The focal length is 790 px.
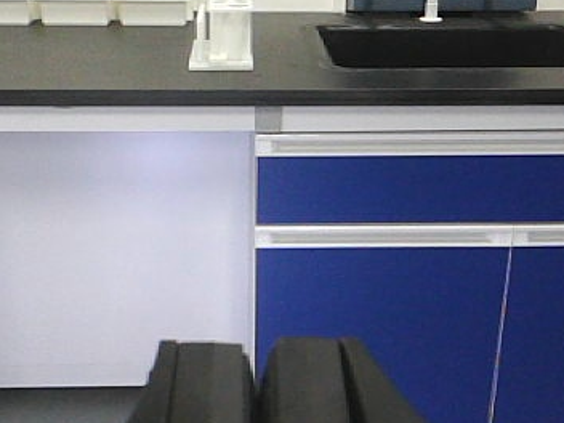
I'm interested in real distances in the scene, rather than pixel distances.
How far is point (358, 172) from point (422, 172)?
95 millimetres

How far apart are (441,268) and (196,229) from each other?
53.8 cm

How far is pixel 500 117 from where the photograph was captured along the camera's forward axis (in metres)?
1.15

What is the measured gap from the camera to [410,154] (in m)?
1.17

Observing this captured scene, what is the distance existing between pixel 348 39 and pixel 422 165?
20.56 inches

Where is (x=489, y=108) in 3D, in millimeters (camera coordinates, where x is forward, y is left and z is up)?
(1142, -295, 148)

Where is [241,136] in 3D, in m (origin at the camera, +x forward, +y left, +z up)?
(1.504, 0.078, 0.142)

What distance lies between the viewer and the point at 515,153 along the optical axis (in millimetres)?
1181

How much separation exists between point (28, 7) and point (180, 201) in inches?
19.50

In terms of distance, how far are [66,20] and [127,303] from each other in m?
0.59

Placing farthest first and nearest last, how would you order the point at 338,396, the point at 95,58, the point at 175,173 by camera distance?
1. the point at 175,173
2. the point at 95,58
3. the point at 338,396

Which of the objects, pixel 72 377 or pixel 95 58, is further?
pixel 72 377

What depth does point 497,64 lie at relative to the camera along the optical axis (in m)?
1.64

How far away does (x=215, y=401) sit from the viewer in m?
0.10

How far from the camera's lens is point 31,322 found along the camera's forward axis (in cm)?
163.8

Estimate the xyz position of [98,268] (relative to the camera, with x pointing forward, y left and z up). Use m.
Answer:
(1.599, 0.371, -0.115)

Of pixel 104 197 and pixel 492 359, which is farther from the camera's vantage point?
pixel 104 197

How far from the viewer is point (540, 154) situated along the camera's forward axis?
118.4cm

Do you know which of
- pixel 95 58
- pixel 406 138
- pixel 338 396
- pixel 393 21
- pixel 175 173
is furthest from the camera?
pixel 393 21

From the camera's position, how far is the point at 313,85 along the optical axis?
1.13 meters

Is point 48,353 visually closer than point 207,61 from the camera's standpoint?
No

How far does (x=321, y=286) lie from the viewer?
4.066 feet

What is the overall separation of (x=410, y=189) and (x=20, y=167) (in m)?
0.77
